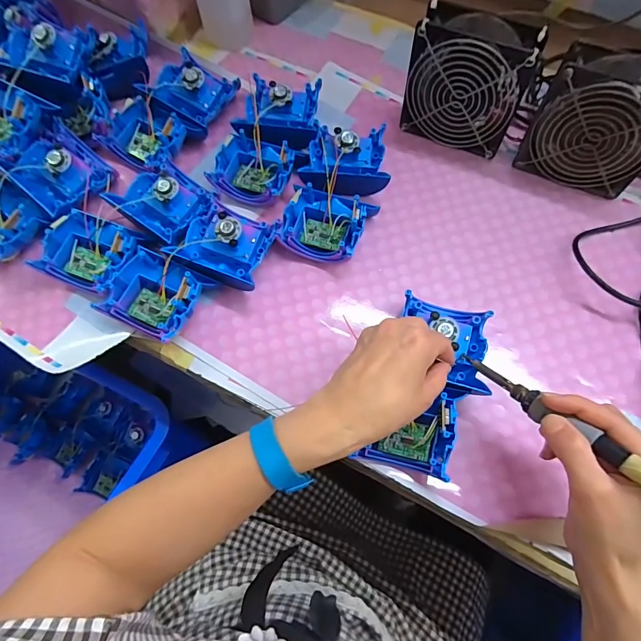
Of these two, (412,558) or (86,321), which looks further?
(412,558)

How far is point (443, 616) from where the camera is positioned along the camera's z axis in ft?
1.507

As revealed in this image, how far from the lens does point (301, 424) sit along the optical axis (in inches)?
10.32

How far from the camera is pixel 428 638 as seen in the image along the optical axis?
0.424 m

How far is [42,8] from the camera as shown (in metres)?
0.531

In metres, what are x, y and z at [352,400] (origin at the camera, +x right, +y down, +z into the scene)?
(0.022, 0.054, 0.260)

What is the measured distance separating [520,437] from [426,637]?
278 millimetres

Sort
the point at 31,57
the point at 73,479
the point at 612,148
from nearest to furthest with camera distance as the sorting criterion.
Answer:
the point at 612,148, the point at 31,57, the point at 73,479

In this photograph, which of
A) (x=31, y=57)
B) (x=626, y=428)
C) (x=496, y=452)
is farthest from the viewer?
(x=31, y=57)

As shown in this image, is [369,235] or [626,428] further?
[369,235]

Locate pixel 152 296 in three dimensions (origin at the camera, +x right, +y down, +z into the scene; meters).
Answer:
(-0.164, -0.022, 0.396)

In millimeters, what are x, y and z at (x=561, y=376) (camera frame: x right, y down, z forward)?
(230, 54, 363)

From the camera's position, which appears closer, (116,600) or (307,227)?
(116,600)

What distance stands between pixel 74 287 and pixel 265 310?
0.203 meters

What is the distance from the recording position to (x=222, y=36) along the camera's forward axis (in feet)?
1.809

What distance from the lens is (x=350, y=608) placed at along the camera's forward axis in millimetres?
381

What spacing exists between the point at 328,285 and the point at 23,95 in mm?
374

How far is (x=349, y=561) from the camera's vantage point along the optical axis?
46.1 cm

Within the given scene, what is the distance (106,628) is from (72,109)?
0.519 meters

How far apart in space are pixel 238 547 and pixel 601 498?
0.396 m

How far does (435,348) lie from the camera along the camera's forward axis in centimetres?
27.6

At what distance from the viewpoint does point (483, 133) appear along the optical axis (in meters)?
0.449

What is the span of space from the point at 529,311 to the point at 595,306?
0.220 feet
